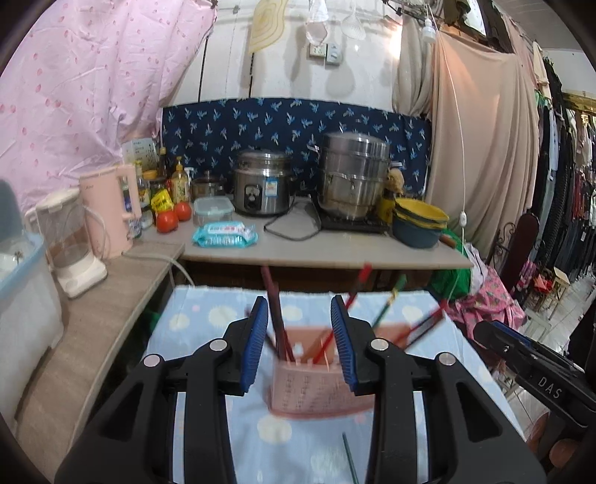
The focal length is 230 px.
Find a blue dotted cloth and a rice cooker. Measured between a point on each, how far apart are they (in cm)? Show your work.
Blue dotted cloth: at (194, 335), depth ≈ 37.5 cm
Rice cooker: at (262, 182), depth ≈ 84.1 cm
Difference across the image ≈ 40.4 cm
Depth difference = 84.1 − 37.5 = 46.6 cm
Distance = √(difference across the image² + depth difference²) = √(40.4² + 46.6²) = 61.7 cm
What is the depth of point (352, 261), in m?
0.675
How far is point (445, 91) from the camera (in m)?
0.808
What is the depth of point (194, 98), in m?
0.979
